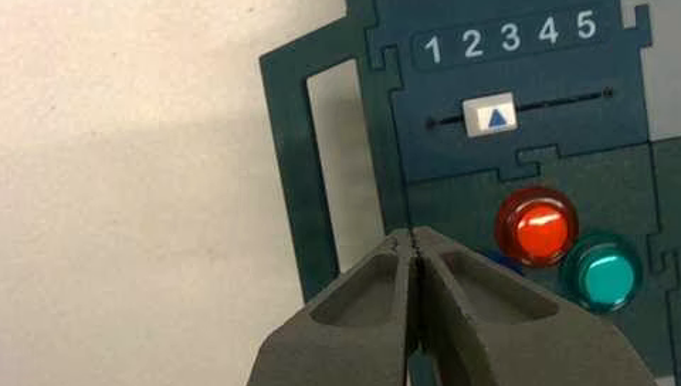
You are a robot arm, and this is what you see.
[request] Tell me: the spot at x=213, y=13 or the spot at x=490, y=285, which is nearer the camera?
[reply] The spot at x=490, y=285.
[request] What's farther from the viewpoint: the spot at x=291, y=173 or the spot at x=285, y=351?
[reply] The spot at x=291, y=173.
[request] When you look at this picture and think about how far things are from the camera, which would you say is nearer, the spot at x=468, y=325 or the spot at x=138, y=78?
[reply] The spot at x=468, y=325.
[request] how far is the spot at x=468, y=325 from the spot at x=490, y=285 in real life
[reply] 0.6 inches.
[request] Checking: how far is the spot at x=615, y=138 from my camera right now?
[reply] 9.4 inches.
